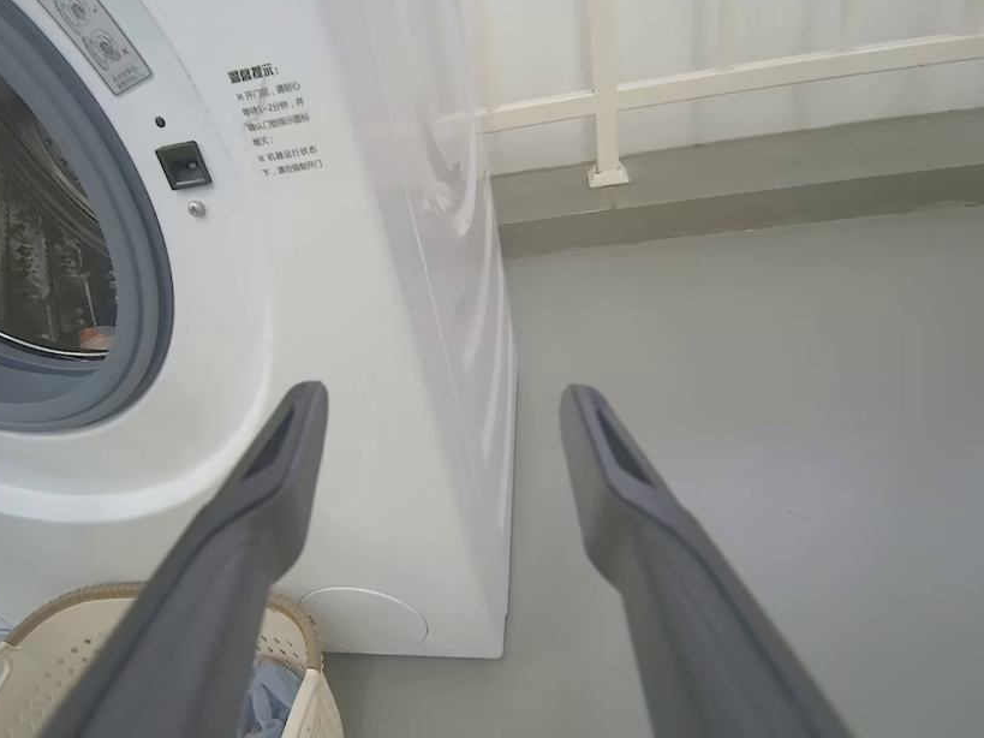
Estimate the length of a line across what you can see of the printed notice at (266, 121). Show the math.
Physical span ≈ 3.2 cm
Edge pixels: (242, 128), (311, 110)
Span in the image = √((311 − 242)² + (128 − 110)²) = 71 px
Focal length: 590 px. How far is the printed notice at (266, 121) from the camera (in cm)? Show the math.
Distance from the camera = focal length × physical span / span in the image = 590 × 3.2 / 71 = 26.6 cm
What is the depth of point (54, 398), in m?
0.413
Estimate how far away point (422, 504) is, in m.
0.389
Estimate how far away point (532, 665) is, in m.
0.515
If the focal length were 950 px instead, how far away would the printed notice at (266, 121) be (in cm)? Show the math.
Distance from the camera = focal length × physical span / span in the image = 950 × 3.2 / 71 = 42.8 cm
